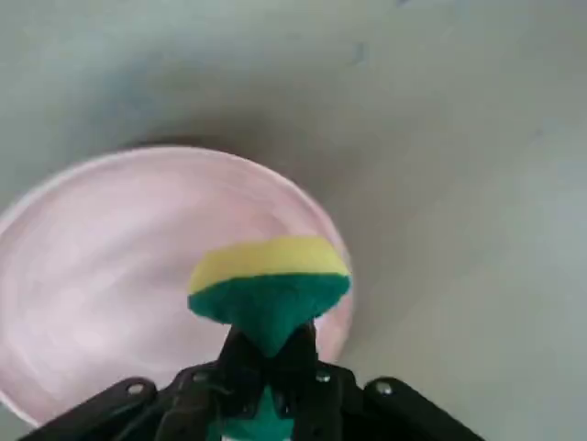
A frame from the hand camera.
Along the camera's viewing axis, the sponge at 269,285 is 12.9 cm out.
distance from the sponge at 269,285 to the spot at pixel 172,163 is roughly 8.8 cm
From where the picture was taken, the spot at pixel 134,151 is about 16.2 cm away.
The range from the camera to the spot at pixel 172,163 is 17.7 cm.
In camera coordinates, the spot at pixel 573,245 has a depth of 29.8 cm.
From the viewpoint of this photo, the spot at pixel 61,196 is 17.2 cm away.
Seen from the camera, the spot at pixel 378,33 lies at a depth of 19.1 cm.
From the spot at pixel 522,305 to the spot at pixel 378,33 it is 26.2 cm.
